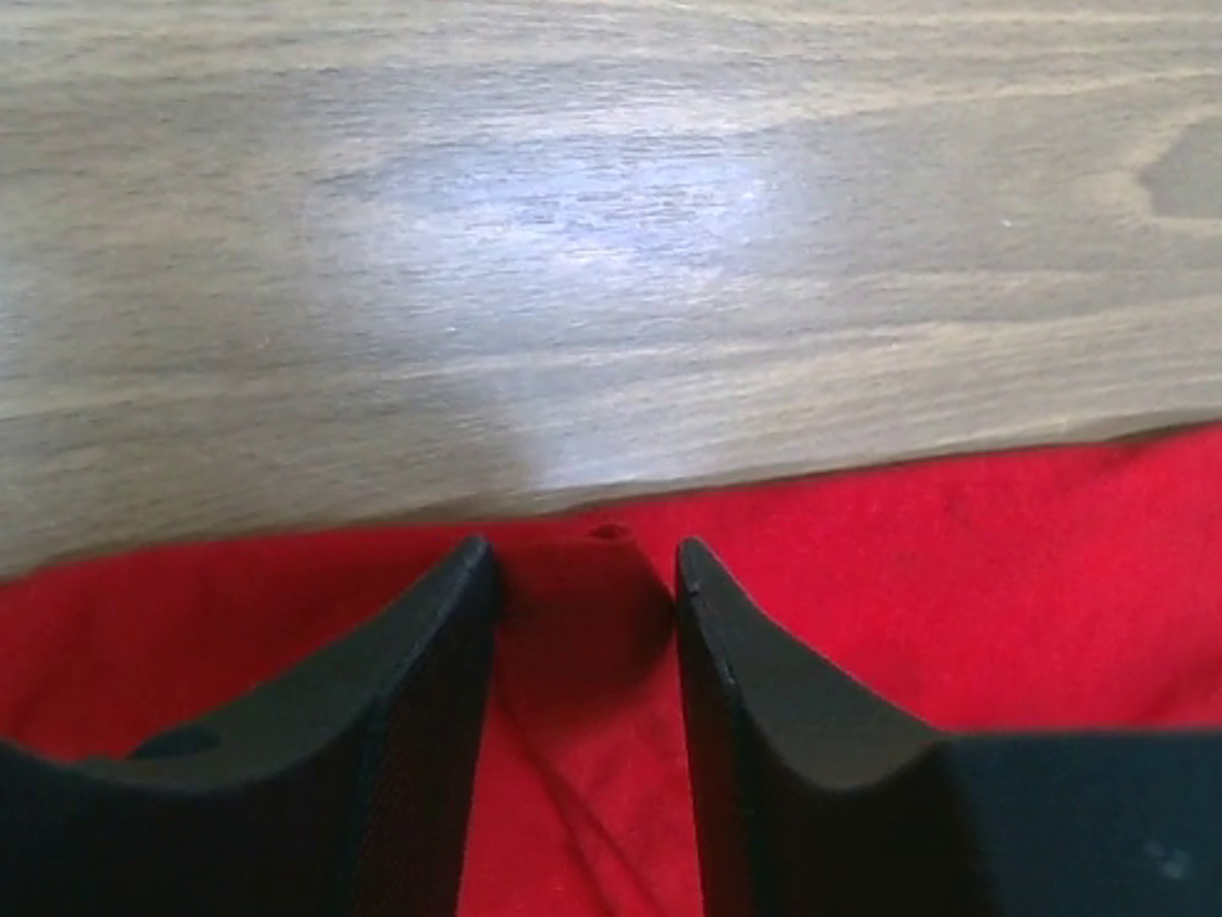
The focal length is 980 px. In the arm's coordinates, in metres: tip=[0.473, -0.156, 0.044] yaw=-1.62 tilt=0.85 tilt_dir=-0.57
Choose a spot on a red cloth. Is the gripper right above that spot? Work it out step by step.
Red cloth: at (1200, 577)
Where the gripper would land: (566, 550)
Offset right in the picture: about 0.196 m
Offset up in the picture: about -0.039 m
Picture right, in the arm's axes = (cos(yaw), sin(yaw)) = (cos(-1.62), sin(-1.62)) = (-0.049, -0.999)
Picture up, in the arm's axes = (-sin(yaw), cos(yaw)) = (0.999, -0.049)
Move = offset right * picture right + offset up * picture up = 0.196 * (-0.049, -0.999) + (-0.039) * (0.999, -0.049) = (-0.049, -0.194) m
Goal = tip + move = (0.473, -0.156) + (-0.049, -0.194) = (0.424, -0.350) m
Distance to move = sqrt((-0.049)^2 + (-0.194)^2) = 0.200 m
Lined up (within 0.02 m)? 0.200 >= 0.02, so no
